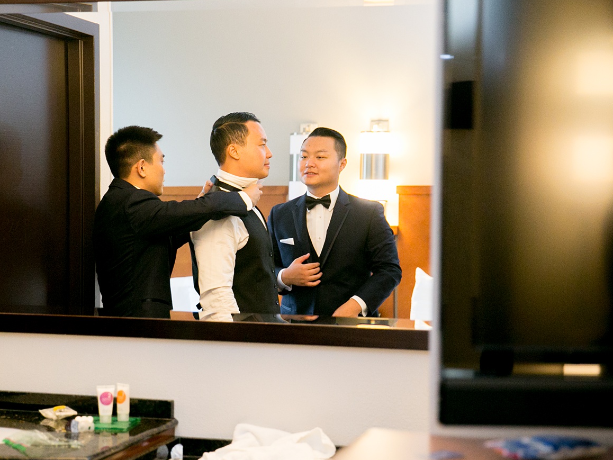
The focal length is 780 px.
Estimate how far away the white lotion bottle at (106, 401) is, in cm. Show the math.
Endpoints: (105, 385), (105, 422)
Real size ≈ 10.3 cm
Size in pixels = 422 − 385 = 37 px
Distance = focal length × real size / size in pixels = 780 × 10.3 / 37 = 217.1 cm
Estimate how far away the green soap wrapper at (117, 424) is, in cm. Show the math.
Endpoints: (93, 422), (139, 422)
Real size ≈ 12.4 cm
Size in pixels = 139 − 93 = 46 px
Distance = focal length × real size / size in pixels = 780 × 12.4 / 46 = 210.3 cm
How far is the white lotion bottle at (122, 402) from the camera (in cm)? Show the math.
Endpoints: (122, 383), (122, 421)
Real size ≈ 10.5 cm
Size in pixels = 421 − 383 = 38 px
Distance = focal length × real size / size in pixels = 780 × 10.5 / 38 = 215.5 cm
